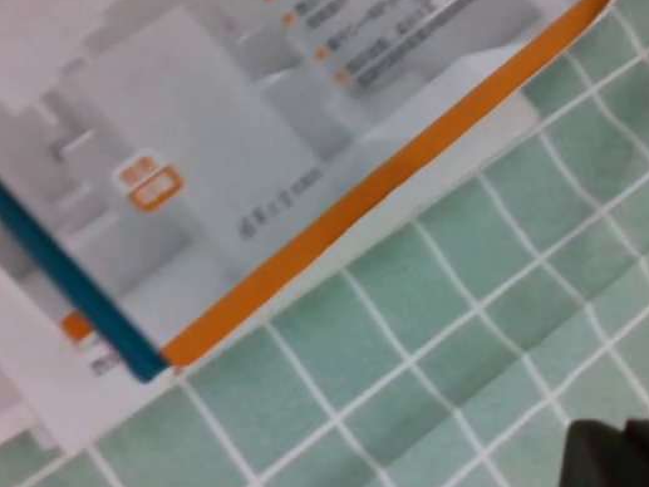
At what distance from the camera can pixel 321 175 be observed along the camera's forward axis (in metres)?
0.242

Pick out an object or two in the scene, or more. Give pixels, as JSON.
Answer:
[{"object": "book", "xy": [234, 119]}]

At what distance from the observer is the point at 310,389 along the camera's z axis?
11.17 inches

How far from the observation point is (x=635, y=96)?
34.6 cm

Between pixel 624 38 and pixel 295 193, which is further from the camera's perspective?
pixel 624 38

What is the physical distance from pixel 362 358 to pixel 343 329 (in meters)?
0.013

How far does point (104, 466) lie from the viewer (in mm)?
263

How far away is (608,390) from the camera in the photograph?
304 millimetres

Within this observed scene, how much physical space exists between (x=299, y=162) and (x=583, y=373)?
148 mm

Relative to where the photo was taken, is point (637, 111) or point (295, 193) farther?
point (637, 111)

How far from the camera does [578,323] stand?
31.0 cm

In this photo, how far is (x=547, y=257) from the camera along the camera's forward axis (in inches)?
12.40

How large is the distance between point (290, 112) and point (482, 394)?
13.2 centimetres

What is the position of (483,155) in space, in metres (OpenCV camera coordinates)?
(0.066, -0.037, 0.319)

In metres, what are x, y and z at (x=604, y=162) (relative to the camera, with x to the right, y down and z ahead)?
(0.121, -0.035, 0.333)

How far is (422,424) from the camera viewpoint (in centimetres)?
28.7

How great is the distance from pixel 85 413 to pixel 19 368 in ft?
0.080
